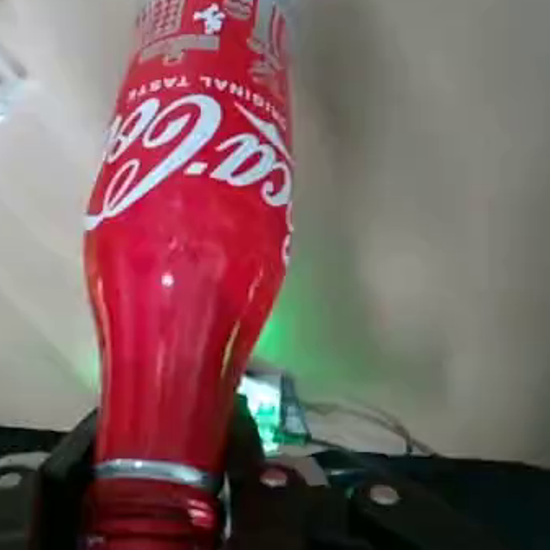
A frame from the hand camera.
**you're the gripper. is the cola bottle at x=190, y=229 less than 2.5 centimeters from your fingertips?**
No

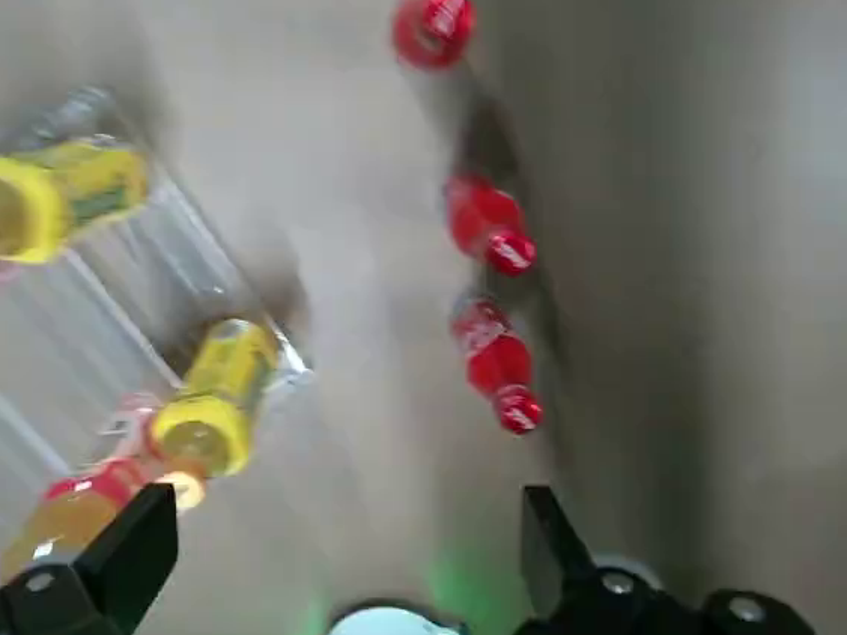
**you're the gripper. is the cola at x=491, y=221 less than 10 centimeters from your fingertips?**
No

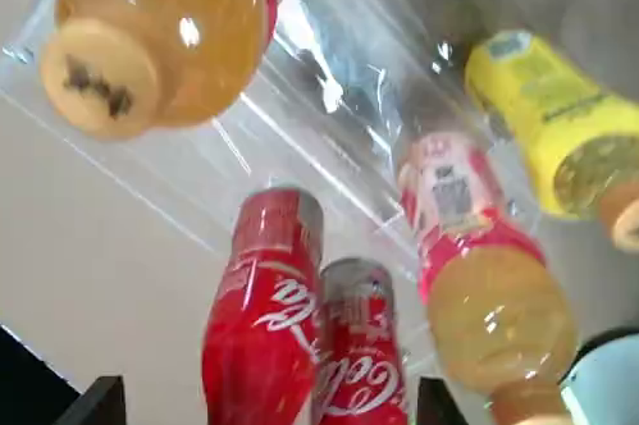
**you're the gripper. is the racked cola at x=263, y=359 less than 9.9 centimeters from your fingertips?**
Yes

